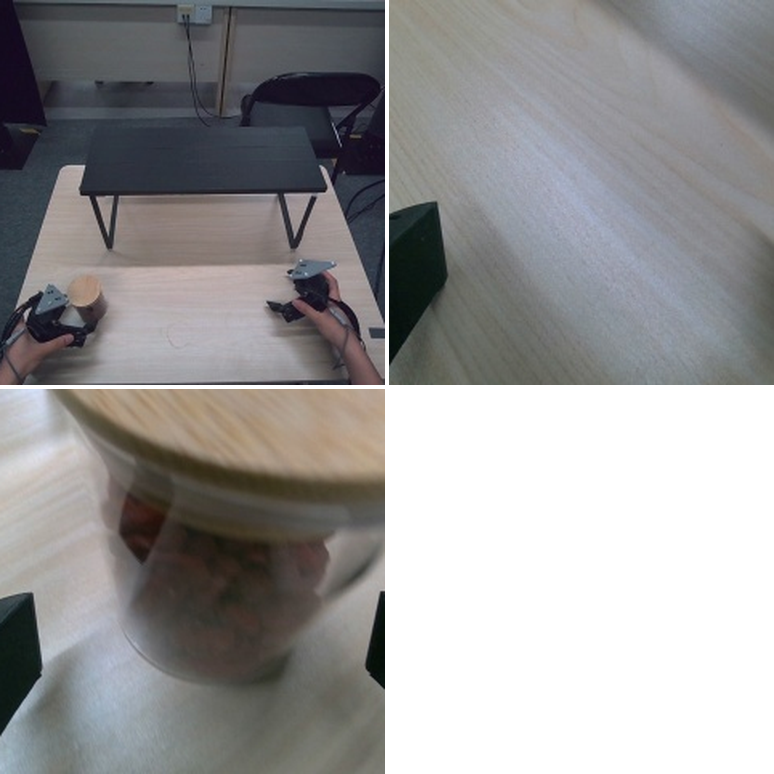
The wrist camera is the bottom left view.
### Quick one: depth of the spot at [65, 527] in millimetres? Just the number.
111

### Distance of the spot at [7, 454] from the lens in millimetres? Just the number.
122

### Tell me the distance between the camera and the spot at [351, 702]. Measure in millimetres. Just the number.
98

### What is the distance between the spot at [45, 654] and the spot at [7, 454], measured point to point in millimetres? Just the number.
78

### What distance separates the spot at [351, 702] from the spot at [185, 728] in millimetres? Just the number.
46

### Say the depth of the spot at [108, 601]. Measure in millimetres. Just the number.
102

